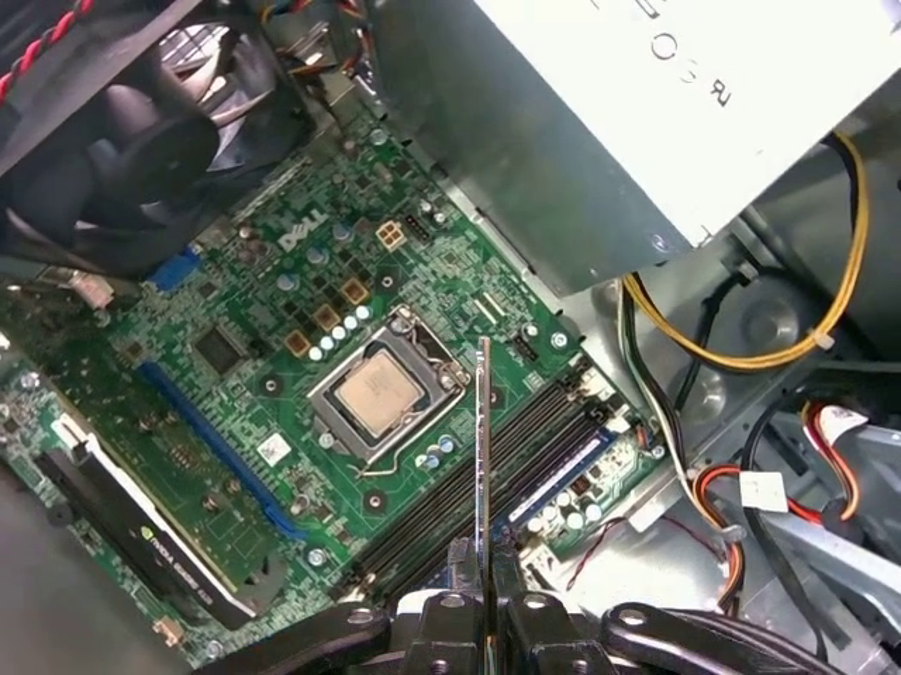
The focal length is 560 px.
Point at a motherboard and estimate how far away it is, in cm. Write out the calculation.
Position in the image: (245, 429)
Edge pixels: (72, 529), (535, 295)
Apparent span = √((535 - 72)² + (529 - 295)²) = 519 px
Real span ≈ 25.1 cm
Depth = focal length · real span / apparent span = 560 · 25.1 / 519 = 27.1 cm
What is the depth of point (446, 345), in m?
0.27
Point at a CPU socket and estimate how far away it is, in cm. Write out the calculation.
Position in the image: (401, 380)
Edge pixels: (335, 444), (439, 342)
Apparent span = √((439 - 335)² + (444 - 342)²) = 146 px
Real span ≈ 7.0 cm
Depth = focal length · real span / apparent span = 560 · 7.0 / 146 = 26.8 cm
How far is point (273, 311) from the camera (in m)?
0.27
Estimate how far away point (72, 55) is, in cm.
12.5
